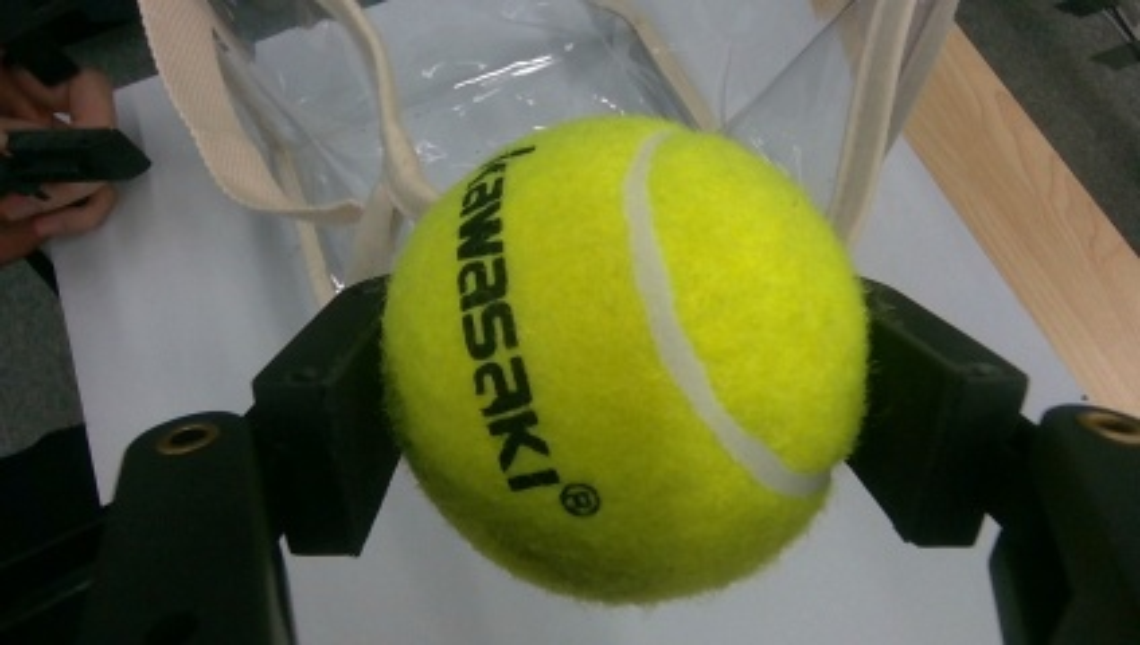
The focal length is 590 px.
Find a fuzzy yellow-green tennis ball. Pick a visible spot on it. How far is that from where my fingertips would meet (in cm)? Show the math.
Where the fingertips would meet: pixel (615, 356), depth: about 11.2 cm
Fuzzy yellow-green tennis ball: pixel (627, 318), depth: about 6.2 cm
Forward = object depth - fingertip depth = 6.2 - 11.2 = -5.0 cm
Right of the fingertips: about -0.3 cm
Down from the fingertips: about -0.7 cm
Straight-line distance = sqrt(forward^2 + right^2 + down^2) = sqrt((-5.0)^2 + (-0.3)^2 + (-0.7)^2) = 5.1 cm
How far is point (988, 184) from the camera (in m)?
0.367
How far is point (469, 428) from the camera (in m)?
0.068
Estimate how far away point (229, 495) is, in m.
0.061
